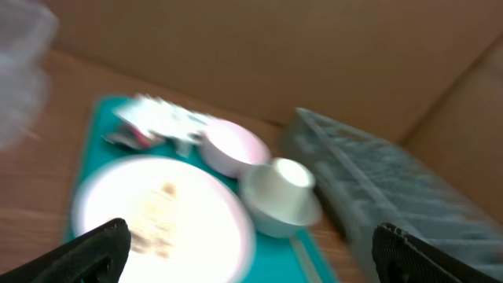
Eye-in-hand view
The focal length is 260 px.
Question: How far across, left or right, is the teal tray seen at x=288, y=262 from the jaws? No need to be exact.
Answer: 2 in right

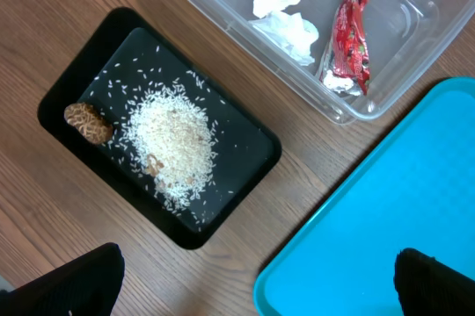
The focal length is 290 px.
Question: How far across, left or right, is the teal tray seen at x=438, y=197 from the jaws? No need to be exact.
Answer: 9 in right

